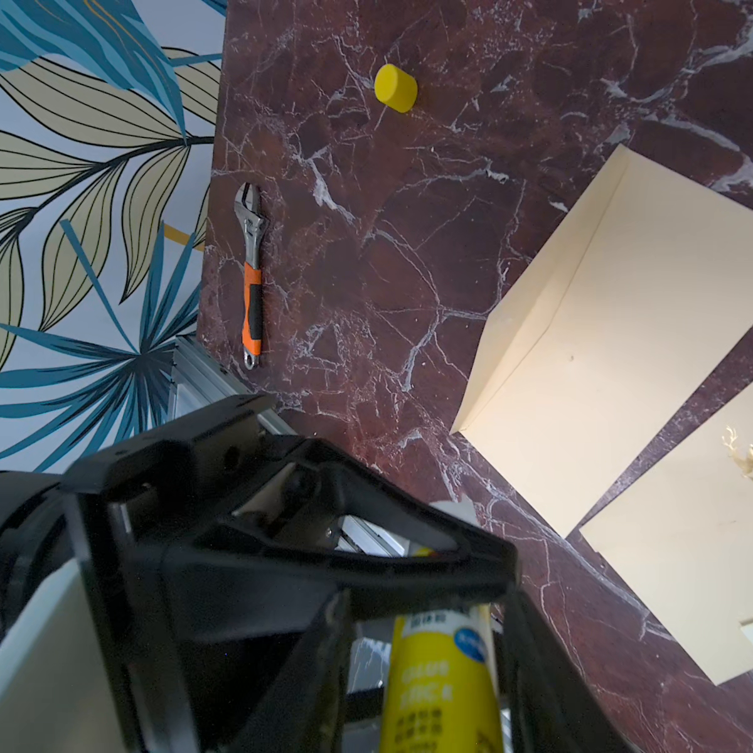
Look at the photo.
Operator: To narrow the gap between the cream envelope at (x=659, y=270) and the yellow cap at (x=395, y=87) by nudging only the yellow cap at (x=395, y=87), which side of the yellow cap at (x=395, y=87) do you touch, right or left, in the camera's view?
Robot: Left
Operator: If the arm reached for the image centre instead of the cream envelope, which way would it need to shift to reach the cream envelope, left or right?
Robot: Right
